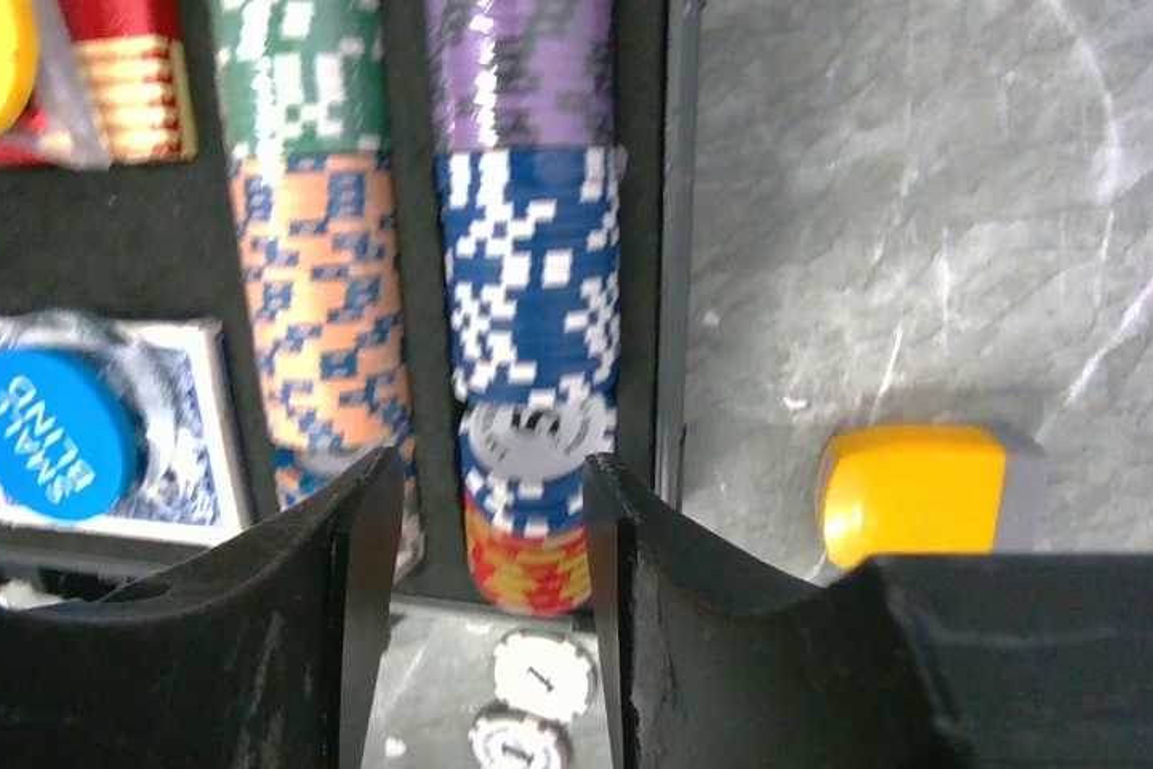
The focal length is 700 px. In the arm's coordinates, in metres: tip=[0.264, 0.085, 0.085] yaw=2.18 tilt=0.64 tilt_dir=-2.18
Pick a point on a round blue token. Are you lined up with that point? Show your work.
Round blue token: at (45, 417)
Spot straight below the gripper: (515, 437)
Gap right in the picture ≈ -0.121 m
Gap up in the picture ≈ 0.001 m
Picture right, in the arm's axes = (cos(yaw), sin(yaw)) = (cos(2.18), sin(2.18)) = (-0.572, 0.820)
Picture up, in the arm's axes = (-sin(yaw), cos(yaw)) = (-0.820, -0.572)
Move = gap right × picture right + gap up × picture up = -0.121 × (-0.572, 0.820) + 0.001 × (-0.820, -0.572) = (0.068, -0.100) m
New position = tip + move = (0.264, 0.085) + (0.068, -0.100) = (0.332, -0.015) m
Distance to move = √(0.068² + (-0.100)²) = 0.121 m
Lined up (within 0.02 m)? 0.121 ≥ 0.02, so no
